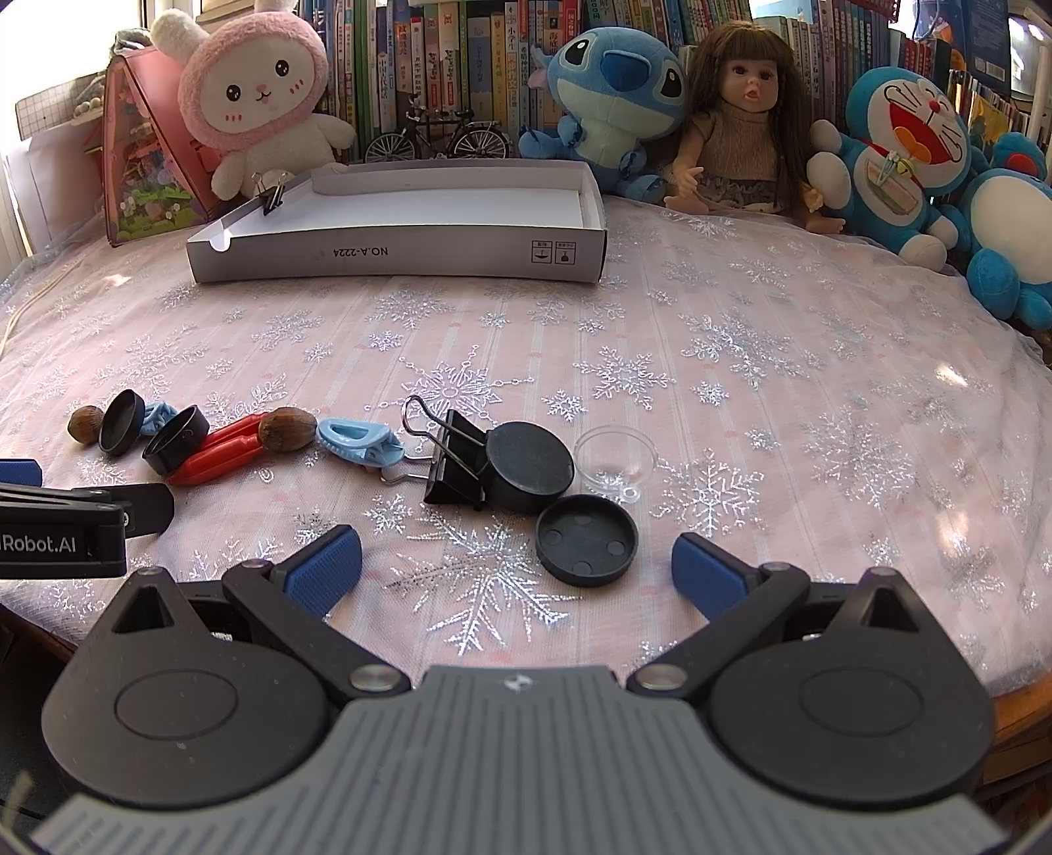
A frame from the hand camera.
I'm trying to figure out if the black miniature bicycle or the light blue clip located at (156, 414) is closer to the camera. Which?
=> The light blue clip
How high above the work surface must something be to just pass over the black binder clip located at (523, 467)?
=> About 1.7 cm
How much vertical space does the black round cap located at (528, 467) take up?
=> About 1.7 cm
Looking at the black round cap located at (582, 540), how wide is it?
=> About 3.3 cm
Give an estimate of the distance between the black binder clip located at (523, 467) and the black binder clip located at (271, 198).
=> About 39.2 cm
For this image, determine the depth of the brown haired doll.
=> About 41.6 cm
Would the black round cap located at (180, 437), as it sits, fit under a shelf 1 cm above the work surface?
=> No
